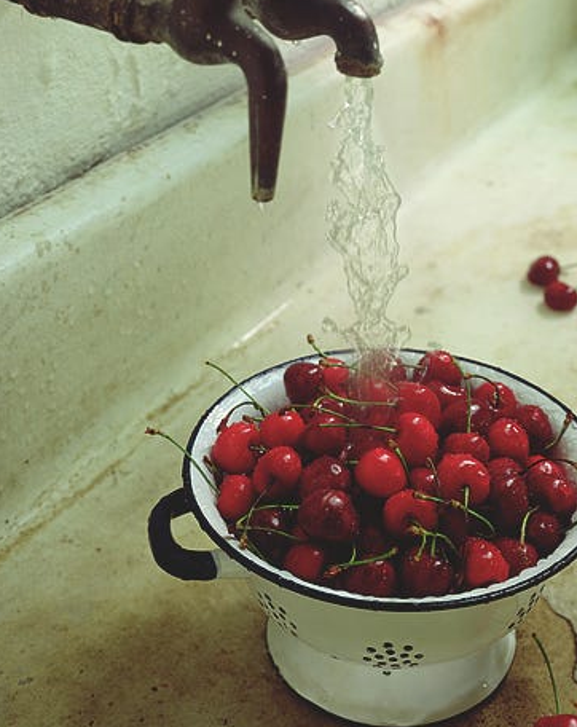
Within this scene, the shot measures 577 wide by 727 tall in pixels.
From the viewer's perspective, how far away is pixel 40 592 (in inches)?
35.8

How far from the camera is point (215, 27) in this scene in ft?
1.90

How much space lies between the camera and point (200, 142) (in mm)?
1066

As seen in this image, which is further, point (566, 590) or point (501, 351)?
point (501, 351)

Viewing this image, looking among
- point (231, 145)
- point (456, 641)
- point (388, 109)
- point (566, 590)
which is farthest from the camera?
point (388, 109)

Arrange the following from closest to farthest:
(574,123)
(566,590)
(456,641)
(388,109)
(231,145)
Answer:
(456,641)
(566,590)
(231,145)
(388,109)
(574,123)

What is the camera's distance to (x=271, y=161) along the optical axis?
0.60m

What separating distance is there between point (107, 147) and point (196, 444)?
365 mm

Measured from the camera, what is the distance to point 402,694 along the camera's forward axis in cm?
79

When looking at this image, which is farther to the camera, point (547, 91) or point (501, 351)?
point (547, 91)

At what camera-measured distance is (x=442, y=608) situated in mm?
667

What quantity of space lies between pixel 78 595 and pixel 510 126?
94 cm

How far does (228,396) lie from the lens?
829 millimetres

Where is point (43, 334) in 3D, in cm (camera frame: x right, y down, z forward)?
(-20, -2, 94)

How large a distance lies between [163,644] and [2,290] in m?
0.29

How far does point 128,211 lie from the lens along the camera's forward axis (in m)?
0.98

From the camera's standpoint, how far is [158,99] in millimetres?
1080

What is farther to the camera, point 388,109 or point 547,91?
point 547,91

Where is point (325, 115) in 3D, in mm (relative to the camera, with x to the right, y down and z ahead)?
(39, -256, 1187)

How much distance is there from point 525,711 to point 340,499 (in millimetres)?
216

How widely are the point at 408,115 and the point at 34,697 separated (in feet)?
2.64

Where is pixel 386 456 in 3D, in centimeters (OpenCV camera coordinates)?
(6, 6, 76)

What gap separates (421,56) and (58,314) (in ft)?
1.98
